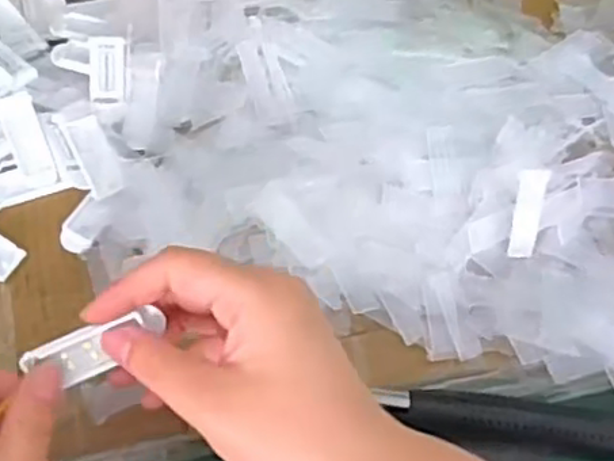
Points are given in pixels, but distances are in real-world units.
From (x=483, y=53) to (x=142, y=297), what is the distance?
297 millimetres

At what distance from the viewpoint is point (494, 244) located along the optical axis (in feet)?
1.451

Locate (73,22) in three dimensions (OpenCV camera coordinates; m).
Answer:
(-0.152, -0.136, 0.510)

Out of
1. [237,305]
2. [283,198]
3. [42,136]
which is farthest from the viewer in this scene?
[42,136]

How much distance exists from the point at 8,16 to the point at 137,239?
19.7 centimetres

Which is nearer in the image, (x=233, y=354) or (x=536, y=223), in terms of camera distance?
(x=233, y=354)

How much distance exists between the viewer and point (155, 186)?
432 mm

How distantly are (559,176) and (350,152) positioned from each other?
0.126 metres

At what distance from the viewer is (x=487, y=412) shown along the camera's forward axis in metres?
0.413

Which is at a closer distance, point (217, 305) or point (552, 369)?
point (217, 305)

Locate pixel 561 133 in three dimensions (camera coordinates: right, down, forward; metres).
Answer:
(0.146, -0.056, 0.470)

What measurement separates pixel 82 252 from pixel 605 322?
28.5 cm

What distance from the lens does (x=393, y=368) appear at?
1.412 feet

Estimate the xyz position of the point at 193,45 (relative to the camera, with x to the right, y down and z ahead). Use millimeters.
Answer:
(-68, -110, 468)

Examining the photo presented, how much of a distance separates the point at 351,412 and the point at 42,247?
224 mm

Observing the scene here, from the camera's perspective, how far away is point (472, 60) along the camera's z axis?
491 mm

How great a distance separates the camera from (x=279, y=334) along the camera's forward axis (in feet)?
0.938

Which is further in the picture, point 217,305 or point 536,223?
point 536,223

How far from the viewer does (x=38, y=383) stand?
30.2cm

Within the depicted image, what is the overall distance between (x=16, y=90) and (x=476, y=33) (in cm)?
29.4

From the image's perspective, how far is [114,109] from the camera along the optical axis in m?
0.459

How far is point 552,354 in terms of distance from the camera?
1.385 ft

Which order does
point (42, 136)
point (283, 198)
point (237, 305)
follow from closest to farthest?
point (237, 305) < point (283, 198) < point (42, 136)
